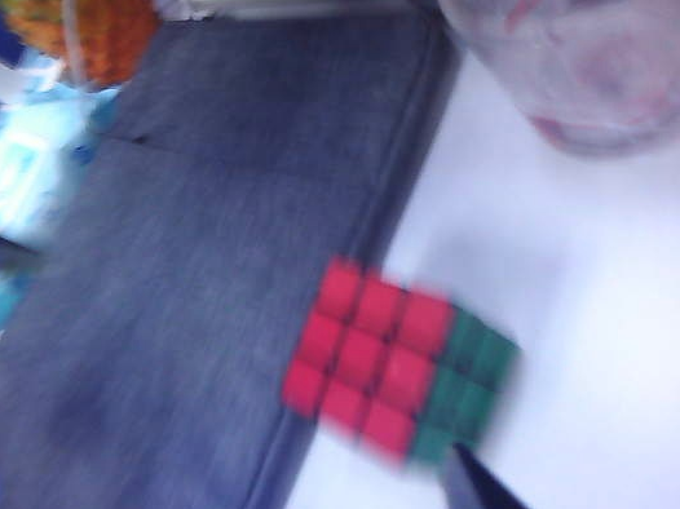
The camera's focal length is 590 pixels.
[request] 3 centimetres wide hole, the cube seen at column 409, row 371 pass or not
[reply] yes
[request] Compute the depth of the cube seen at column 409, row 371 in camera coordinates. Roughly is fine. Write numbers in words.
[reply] nineteen centimetres
